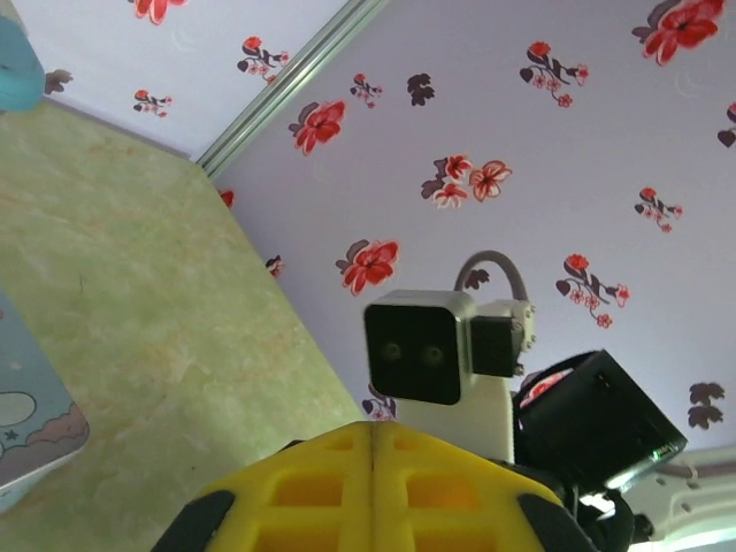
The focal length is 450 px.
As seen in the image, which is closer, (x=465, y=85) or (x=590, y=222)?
(x=590, y=222)

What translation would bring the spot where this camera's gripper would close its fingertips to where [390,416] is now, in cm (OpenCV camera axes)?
(3.7, 20.9, 66.8)

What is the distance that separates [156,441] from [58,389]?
14.1cm

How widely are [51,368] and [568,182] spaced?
68.3cm

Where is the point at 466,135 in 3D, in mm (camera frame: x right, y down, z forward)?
(162, -232, 745)

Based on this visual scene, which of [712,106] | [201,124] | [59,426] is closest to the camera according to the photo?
[59,426]

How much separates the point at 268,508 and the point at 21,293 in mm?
415

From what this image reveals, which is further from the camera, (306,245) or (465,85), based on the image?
(306,245)

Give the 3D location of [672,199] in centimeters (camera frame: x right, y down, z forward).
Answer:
(43.7, -10.9, 64.3)

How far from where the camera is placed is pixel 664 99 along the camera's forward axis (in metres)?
0.653

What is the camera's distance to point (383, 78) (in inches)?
31.28

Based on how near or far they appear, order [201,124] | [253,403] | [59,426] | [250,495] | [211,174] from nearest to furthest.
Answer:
[250,495] → [59,426] → [253,403] → [201,124] → [211,174]

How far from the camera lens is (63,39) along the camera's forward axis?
0.558 metres

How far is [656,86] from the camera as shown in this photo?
657 mm

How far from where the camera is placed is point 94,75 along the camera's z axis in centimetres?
61.8

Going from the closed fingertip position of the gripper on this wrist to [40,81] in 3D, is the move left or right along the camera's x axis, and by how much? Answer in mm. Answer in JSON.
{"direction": "left", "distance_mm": 190}

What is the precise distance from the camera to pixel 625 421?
0.682 ft

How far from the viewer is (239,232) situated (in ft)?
2.599

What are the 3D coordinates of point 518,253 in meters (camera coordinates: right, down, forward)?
(0.236, -0.035, 0.711)

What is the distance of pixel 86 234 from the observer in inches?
18.91

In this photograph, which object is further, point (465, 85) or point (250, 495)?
point (465, 85)

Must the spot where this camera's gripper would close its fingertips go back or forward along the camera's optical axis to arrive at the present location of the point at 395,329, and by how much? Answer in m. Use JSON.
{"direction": "forward", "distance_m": 0.083}

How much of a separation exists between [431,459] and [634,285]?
0.693 metres

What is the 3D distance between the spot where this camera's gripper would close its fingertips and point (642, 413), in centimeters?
17.0

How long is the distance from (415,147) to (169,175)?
407 mm

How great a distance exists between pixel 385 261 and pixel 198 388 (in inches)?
15.93

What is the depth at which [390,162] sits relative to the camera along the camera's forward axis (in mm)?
786
